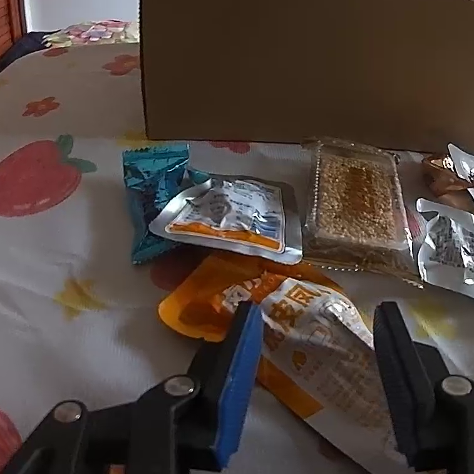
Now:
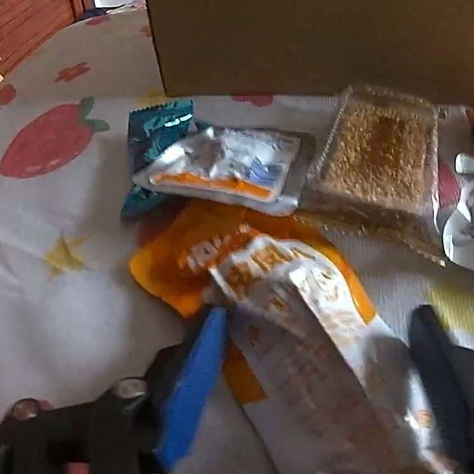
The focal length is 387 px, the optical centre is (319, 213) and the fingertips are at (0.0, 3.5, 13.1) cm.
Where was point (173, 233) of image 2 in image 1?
[197, 278]
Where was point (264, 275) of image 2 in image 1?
[305, 309]
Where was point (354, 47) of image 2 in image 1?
[323, 103]
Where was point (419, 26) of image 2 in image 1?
[379, 84]
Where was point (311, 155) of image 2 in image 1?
[294, 204]
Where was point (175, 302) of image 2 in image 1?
[216, 338]
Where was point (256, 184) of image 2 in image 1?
[264, 235]
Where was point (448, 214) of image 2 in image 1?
[418, 246]
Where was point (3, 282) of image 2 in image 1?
[12, 322]
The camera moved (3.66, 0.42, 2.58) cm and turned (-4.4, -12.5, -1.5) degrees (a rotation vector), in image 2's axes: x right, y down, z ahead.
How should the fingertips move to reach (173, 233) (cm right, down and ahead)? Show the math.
In image 1: (197, 278)
Lens distortion: small
Without the rotation = (197, 278) rotated by (4.4, 12.5, 1.5) degrees = (285, 244)
Parallax in x = 285 - 173 = 112 px
Pixels from centre = 285 - 319 = -34 px
Depth = (focal length × move right - pixels from centre × move ahead) / parallax = (387 × 3.66 - (-34) × 2.58) / 112 = (1416.42 - (-87.72)) / 112 = 1504.14 / 112 = 13.4 cm
Right of the camera ≈ -5.4 cm
Down from the camera ≈ 0.7 cm
From the fingertips = (right, down, depth) - fingertips = (-5.4, 0.7, 13.4) - (0.0, 3.5, 13.1) = (-5.4, -2.8, 0.3) cm
Between the fingers? no
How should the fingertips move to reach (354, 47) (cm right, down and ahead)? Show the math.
In image 1: (323, 103)
Lens distortion: significant, but it mostly cancels in the depth
Without the rotation = (323, 103) rotated by (4.4, 12.5, 1.5) degrees = (414, 68)
Parallax in x = 414 - 354 = 60 px
Pixels from centre = 414 - 319 = 95 px
Depth = (focal length × move right - pixels from centre × move ahead) / parallax = (387 × 3.66 - 95 × 2.58) / 60 = (1416.42 - 245.1) / 60 = 1171.32 / 60 = 19.5 cm
Right of the camera ≈ 1.9 cm
Down from the camera ≈ -9.0 cm
From the fingertips = (right, down, depth) - fingertips = (1.9, -9.0, 19.5) - (0.0, 3.5, 13.1) = (1.9, -12.5, 6.4) cm
Between the fingers? no
